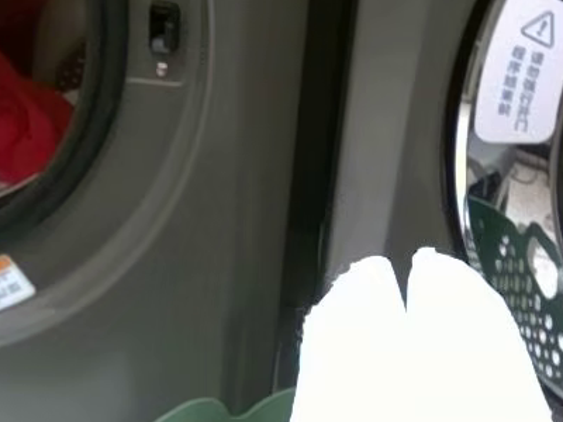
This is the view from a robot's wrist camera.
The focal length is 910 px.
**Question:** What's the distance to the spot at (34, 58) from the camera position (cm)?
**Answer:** 117.4cm

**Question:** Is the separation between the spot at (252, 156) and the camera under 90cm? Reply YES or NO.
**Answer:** YES

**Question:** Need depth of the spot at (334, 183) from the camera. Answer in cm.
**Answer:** 66.7cm

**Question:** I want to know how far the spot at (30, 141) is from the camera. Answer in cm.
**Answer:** 100.4cm

